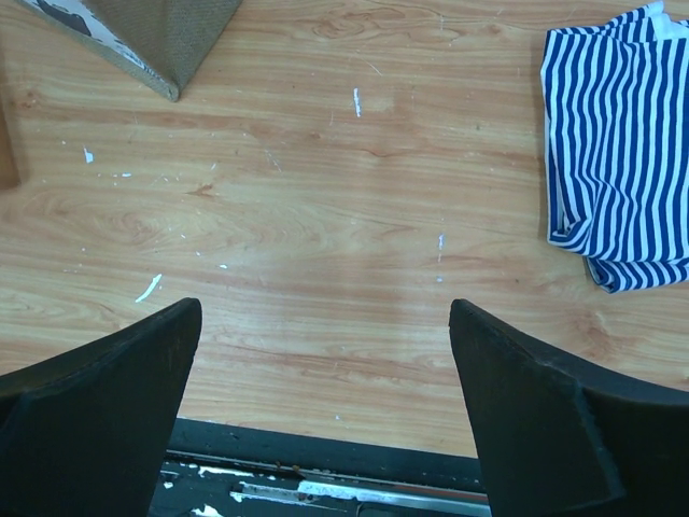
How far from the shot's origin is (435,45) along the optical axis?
0.37m

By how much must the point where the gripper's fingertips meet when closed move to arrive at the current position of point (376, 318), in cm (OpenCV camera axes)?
(3.6, 3.4, 21.0)

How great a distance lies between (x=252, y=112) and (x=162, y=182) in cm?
10.4

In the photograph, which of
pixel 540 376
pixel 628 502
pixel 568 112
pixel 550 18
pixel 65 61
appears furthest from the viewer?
pixel 65 61

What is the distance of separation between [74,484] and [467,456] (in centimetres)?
33.4

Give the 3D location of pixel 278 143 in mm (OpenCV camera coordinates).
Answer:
(-56, -100, 373)

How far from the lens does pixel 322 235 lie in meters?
0.37

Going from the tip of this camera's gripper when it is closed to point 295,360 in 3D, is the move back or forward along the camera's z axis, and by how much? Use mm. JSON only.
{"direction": "forward", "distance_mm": 213}

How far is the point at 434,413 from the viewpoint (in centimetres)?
35.2

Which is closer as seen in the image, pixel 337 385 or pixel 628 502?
pixel 628 502

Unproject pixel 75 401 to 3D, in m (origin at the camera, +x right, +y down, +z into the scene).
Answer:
(-0.052, 0.029, 0.081)

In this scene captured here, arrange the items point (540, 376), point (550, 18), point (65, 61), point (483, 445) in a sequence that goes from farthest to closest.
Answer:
point (65, 61) > point (550, 18) > point (483, 445) > point (540, 376)

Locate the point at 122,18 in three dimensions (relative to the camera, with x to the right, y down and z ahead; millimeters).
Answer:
(-156, -168, 294)

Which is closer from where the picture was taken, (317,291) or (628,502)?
(628,502)

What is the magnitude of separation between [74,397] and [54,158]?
0.39 metres

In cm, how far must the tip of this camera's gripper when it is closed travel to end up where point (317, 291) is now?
21.6

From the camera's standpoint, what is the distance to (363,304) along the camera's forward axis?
1.183 ft

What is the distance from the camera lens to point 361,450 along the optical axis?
356 mm

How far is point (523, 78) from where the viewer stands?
0.36 meters

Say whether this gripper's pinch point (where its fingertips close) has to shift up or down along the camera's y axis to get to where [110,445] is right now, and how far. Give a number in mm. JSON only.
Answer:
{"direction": "down", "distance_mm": 23}

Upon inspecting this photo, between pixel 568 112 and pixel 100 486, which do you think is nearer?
pixel 100 486

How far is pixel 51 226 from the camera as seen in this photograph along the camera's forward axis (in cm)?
38.3

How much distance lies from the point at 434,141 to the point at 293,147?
0.406 feet

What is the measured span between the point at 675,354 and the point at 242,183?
39.3 centimetres

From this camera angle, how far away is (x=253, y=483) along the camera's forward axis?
0.36 m

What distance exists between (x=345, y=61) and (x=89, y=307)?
0.32 metres

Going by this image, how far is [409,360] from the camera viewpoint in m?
0.36
